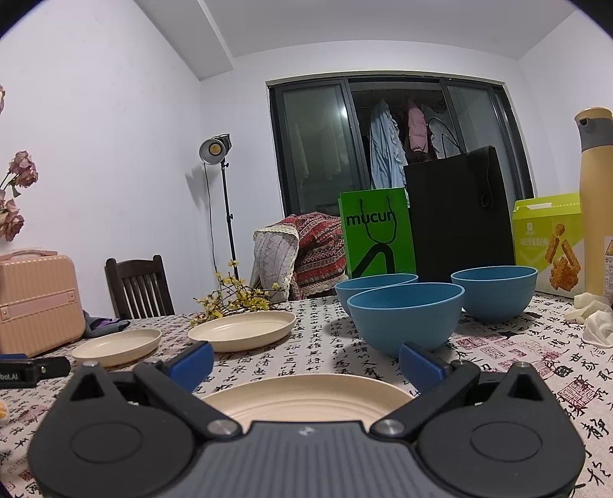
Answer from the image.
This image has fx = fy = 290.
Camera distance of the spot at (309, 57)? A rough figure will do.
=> 203 cm
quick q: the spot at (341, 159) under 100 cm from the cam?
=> No
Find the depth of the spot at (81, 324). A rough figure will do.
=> 61 cm
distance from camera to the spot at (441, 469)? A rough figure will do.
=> 4 cm
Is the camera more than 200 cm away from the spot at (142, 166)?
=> No
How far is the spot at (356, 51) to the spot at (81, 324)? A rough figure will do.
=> 284 cm
